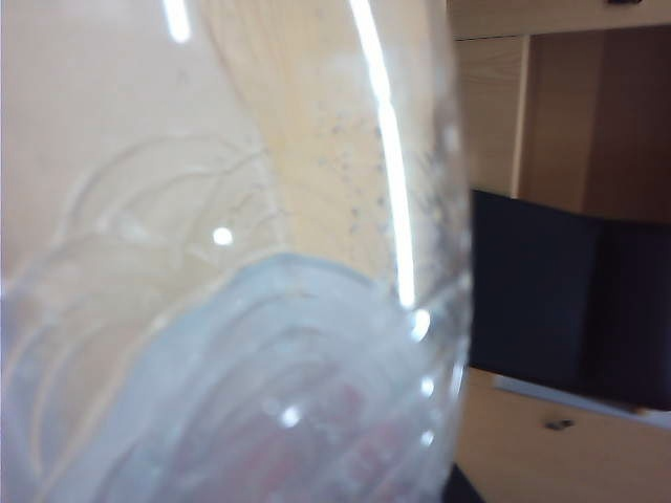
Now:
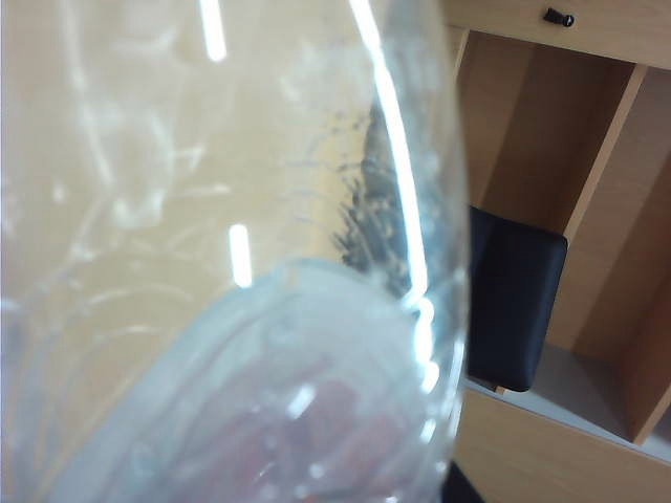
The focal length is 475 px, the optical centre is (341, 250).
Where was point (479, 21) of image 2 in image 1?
[538, 23]
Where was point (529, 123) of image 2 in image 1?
[617, 113]
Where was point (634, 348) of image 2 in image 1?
out of view
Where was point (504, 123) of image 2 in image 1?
[588, 119]
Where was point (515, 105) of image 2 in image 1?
[596, 98]
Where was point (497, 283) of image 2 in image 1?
[616, 290]
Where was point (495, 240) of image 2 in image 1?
[604, 243]
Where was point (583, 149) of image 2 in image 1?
out of view
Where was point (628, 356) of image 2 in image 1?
out of view
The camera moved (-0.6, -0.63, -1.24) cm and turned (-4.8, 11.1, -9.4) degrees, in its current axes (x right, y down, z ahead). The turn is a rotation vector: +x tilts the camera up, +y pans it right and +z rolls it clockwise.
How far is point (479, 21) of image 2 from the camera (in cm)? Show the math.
Same point in image 1: (538, 23)
Lens distortion: small
With the camera's turn undone = (538, 23) rotated by (4.8, -11.1, 9.4) degrees = (479, 17)
Disparity in y = 17 - 21 = -4 px, too small to triangulate
Depth by eye ≈ 120.1 cm
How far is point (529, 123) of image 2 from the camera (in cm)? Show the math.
Same point in image 1: (617, 113)
Lens distortion: small
With the camera's turn undone = (617, 113) rotated by (4.8, -11.1, 9.4) degrees = (530, 121)
Disparity in y = 121 - 123 = -2 px, too small to triangulate
Depth by eye ≈ 152.6 cm
